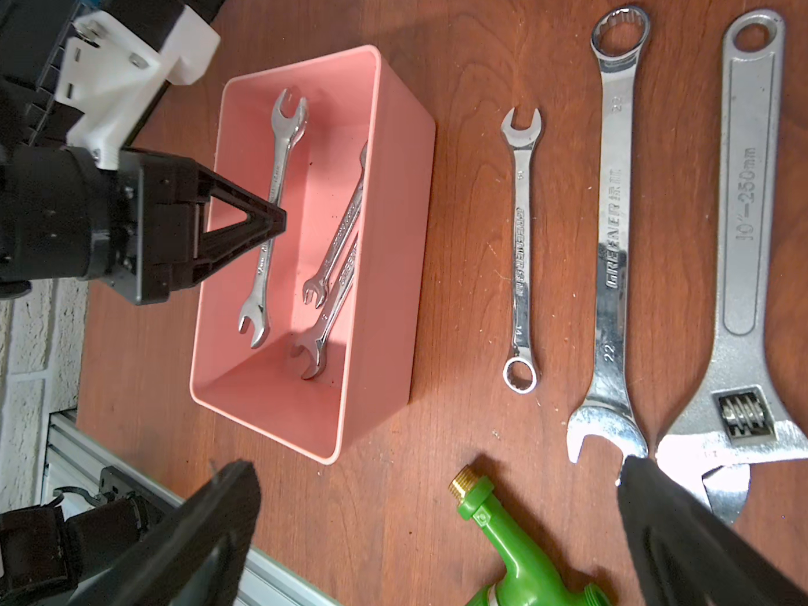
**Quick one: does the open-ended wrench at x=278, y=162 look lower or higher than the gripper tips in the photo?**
Higher

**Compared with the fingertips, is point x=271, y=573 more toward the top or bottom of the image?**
Bottom

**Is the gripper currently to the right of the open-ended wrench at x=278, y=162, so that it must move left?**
Yes

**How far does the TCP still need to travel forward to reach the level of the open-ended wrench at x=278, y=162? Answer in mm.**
239 mm

